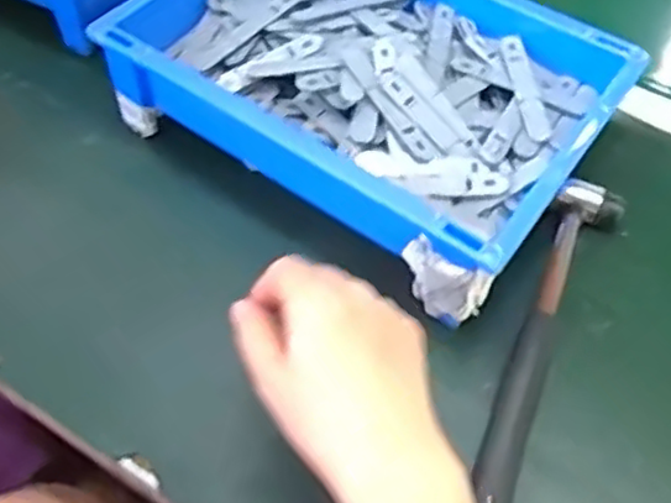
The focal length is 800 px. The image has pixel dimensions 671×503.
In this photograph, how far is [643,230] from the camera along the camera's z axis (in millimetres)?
543

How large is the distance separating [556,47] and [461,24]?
0.07 meters

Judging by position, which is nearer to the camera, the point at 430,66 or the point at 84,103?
the point at 430,66

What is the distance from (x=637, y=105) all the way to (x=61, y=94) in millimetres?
432

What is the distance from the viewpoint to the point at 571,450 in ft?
1.46

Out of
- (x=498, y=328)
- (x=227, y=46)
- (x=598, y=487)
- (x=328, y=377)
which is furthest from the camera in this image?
(x=227, y=46)

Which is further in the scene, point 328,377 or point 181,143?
point 181,143

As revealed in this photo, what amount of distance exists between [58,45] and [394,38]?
26.9 centimetres

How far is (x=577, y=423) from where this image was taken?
17.72 inches

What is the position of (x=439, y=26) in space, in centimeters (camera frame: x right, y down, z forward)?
(7.4, -16.1, 55.4)

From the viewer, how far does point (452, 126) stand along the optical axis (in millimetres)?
497

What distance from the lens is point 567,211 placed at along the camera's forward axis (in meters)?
0.52

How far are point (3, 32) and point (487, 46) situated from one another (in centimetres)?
37.8

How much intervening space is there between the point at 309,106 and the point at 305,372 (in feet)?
0.76

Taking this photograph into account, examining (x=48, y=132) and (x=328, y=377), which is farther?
(x=48, y=132)

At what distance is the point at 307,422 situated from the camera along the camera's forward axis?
0.34 m

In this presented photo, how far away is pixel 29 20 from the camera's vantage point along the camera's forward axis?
61.8cm

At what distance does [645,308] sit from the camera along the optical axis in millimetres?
506

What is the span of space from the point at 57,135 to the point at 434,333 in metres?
0.30

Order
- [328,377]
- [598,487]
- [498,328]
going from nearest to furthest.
1. [328,377]
2. [598,487]
3. [498,328]

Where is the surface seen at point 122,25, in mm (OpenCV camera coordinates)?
(-144, -153, 526)

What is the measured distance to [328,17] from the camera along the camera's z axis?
549 mm

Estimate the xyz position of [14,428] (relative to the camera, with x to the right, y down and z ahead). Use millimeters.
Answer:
(-241, 130, 616)
